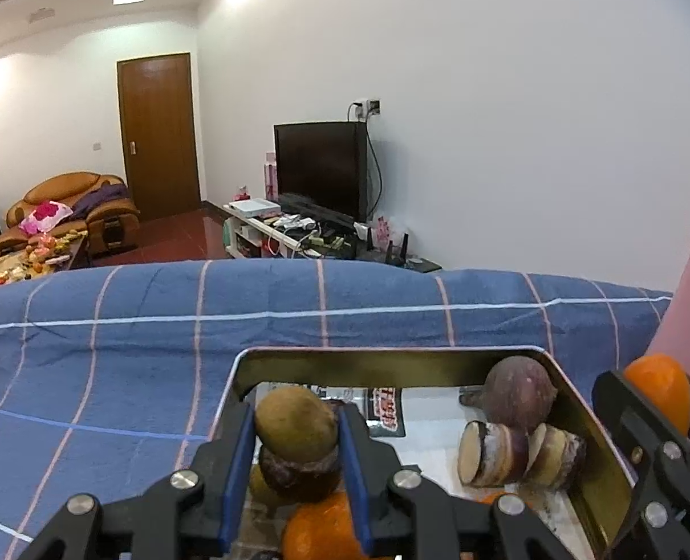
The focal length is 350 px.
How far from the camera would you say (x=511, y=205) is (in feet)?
3.55

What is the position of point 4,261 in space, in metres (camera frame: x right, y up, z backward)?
(-2.104, 0.219, -1.417)

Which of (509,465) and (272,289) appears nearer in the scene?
(509,465)

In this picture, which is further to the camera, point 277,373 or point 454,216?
point 454,216

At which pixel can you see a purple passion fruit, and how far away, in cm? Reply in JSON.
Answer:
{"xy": [519, 396], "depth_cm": 17.4}

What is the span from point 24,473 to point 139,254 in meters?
3.08

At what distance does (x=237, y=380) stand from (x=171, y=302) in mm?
97

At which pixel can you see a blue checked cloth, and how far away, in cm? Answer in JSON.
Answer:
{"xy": [77, 381], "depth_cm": 20.2}

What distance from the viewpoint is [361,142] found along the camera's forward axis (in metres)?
1.42

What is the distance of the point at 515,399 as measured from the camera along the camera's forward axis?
0.17m

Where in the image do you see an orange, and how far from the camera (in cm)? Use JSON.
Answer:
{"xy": [331, 547], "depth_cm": 10.1}

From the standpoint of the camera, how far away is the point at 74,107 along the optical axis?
8.940 ft

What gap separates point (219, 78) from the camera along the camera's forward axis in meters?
2.98

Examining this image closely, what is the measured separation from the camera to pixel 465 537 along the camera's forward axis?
0.06 meters

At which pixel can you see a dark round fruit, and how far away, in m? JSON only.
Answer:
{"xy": [300, 475], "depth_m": 0.117}

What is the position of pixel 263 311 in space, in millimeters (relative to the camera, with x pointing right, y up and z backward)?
(-58, -22, -241)

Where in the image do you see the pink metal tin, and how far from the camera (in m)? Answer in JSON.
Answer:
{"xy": [585, 410], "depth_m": 0.154}

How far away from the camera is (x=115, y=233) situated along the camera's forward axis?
2646mm

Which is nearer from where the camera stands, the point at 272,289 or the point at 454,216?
the point at 272,289

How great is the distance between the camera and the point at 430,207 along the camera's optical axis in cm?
138.8

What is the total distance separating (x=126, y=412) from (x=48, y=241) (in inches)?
76.88

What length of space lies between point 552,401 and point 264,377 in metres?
0.18

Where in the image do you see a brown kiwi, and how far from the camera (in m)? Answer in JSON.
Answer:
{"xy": [297, 424], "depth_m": 0.102}
